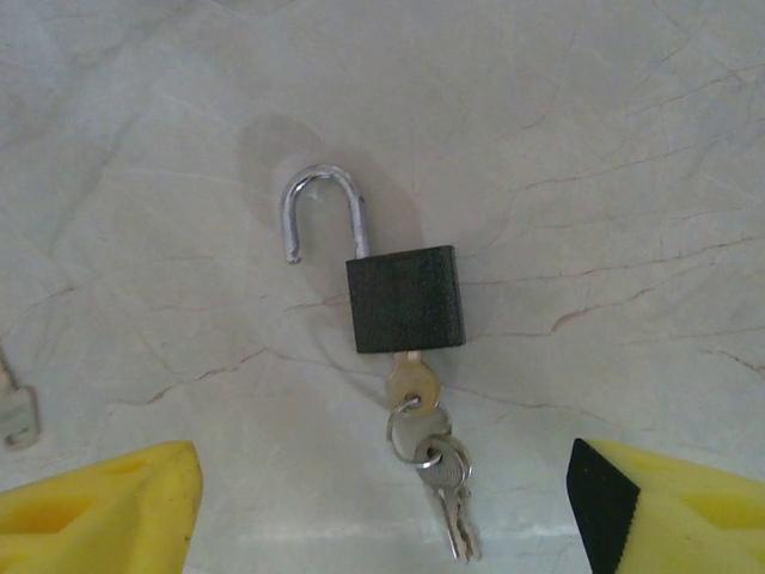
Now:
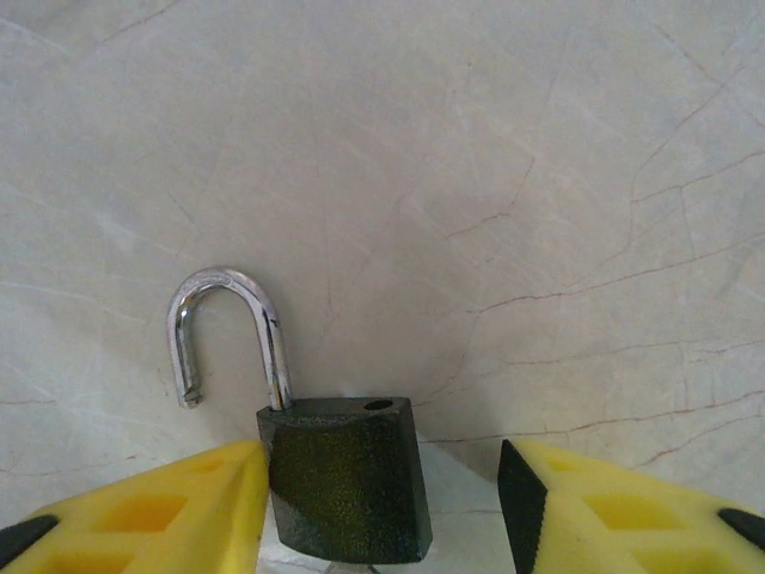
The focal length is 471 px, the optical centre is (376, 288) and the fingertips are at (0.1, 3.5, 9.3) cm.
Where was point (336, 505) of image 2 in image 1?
[406, 311]
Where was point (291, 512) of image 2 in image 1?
[370, 324]
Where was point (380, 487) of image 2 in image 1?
[437, 295]
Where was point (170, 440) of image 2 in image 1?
[292, 285]
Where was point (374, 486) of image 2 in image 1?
[433, 294]
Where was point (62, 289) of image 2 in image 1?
[227, 178]
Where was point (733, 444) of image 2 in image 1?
[693, 284]
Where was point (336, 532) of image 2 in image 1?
[404, 331]
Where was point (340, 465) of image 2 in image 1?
[409, 282]
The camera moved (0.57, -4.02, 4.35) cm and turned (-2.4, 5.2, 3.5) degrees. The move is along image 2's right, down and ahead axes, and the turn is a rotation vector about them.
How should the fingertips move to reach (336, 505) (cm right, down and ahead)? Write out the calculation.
In image 1: (406, 311)
Lens distortion: small
Corrected for the turn = (406, 311) rotated by (2.4, -5.2, -3.5) degrees = (364, 291)
Shift in y = 291 - 505 = -214 px
Pixels from centre = 291 - 288 = 3 px
Depth = (focal length × move down - pixels from centre × move ahead) / shift = (471 × (-4.02) - 3 × 4.35) / (-214) = (-1893.42 - 13.05) / (-214) = -1906.47 / (-214) = 8.9 cm
Right of the camera = (x - centre x) × depth / focal length = (336 - 376) × 8.9 / 471 = -0.8 cm
Down from the camera = (y - centre y) × depth / focal length = (505 - 288) × 8.9 / 471 = 4.1 cm
Offset = (right, down, depth) - fingertips = (-0.8, 4.1, 8.9) - (0.1, 3.5, 9.3) = (-0.9, 0.6, -0.4) cm
Would closing now pinch that exact spot? yes
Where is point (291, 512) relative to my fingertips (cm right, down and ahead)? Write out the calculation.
In image 1: (370, 324)
Lens distortion: small
Corrected for the turn = (370, 324) rotated by (2.4, -5.2, -3.5) degrees = (329, 306)
Shift in y = 306 - 512 = -206 px
Pixels from centre = 306 - 288 = 18 px
Depth = (focal length × move down - pixels from centre × move ahead) / shift = (471 × (-4.02) - 18 × 4.35) / (-206) = (-1893.42 - 78.3) / (-206) = -1971.72 / (-206) = 9.6 cm
Right of the camera = (x - centre x) × depth / focal length = (291 - 376) × 9.6 / 471 = -1.7 cm
Down from the camera = (y - centre y) × depth / focal length = (512 - 288) × 9.6 / 471 = 4.6 cm
Offset = (right, down, depth) - fingertips = (-1.7, 4.6, 9.6) - (0.1, 3.5, 9.3) = (-1.8, 1.1, 0.3) cm
Would closing now pinch that exact spot? maybe
